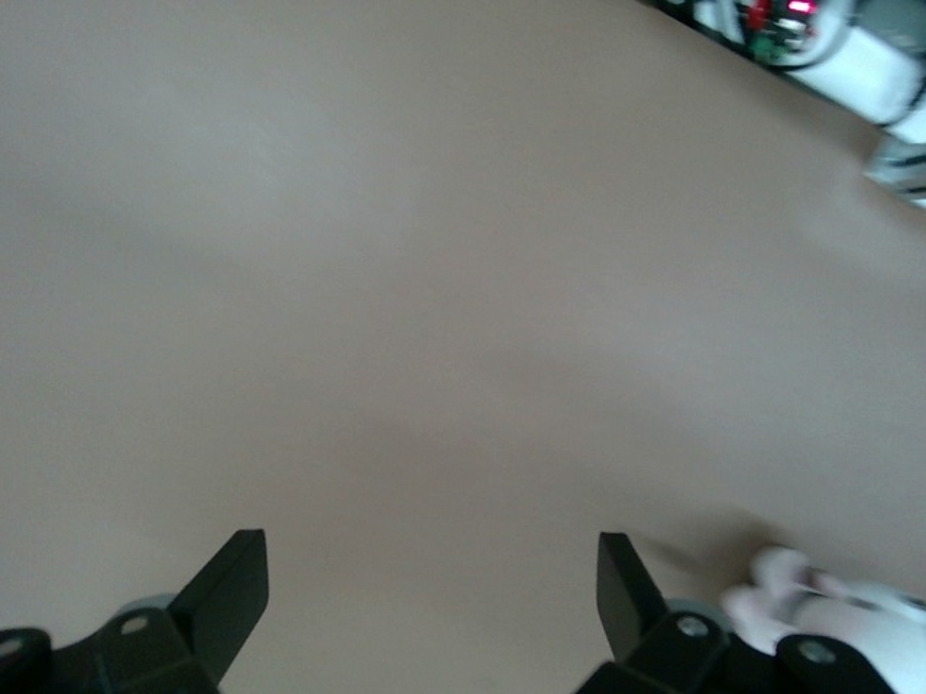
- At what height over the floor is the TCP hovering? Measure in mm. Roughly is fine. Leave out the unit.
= 388
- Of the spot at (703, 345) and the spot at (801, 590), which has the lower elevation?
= spot at (703, 345)
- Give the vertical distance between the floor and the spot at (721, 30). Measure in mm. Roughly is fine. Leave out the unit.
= 32
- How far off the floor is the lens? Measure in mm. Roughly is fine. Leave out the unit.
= 540
